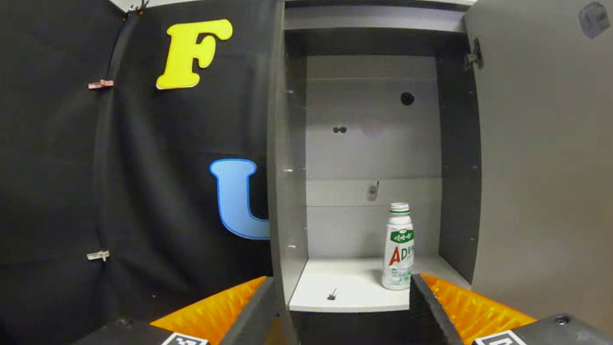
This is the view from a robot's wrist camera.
Query: Looking from the camera, how much further away is pixel (412, 136) than pixel (546, 297)? Reply in plain English.
Result: Just about 46.2 cm.
Query: By how much does the camera's distance to pixel (420, 211) exceed its distance to pixel (494, 44)? Reply in plain English.
Result: Around 36.1 cm deeper.
Query: I'd like the distance from the camera to pixel (344, 209). Reply in plain English.
Result: Looks like 70.2 cm.
Query: In this photo, does pixel (372, 191) lie less than 100 cm from the point the shot was taken from? (Y/N)
Result: Y.
